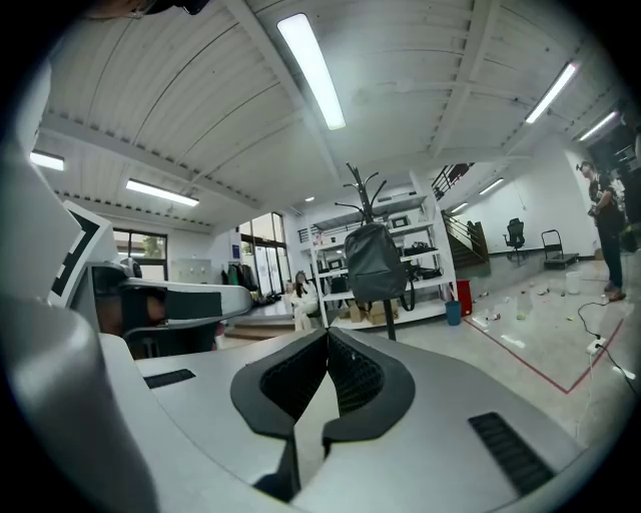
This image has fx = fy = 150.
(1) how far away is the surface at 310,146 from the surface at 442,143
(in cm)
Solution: 216
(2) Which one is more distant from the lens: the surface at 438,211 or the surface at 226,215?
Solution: surface at 226,215
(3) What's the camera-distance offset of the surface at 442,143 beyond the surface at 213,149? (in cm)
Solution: 27
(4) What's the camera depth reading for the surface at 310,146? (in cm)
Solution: 194
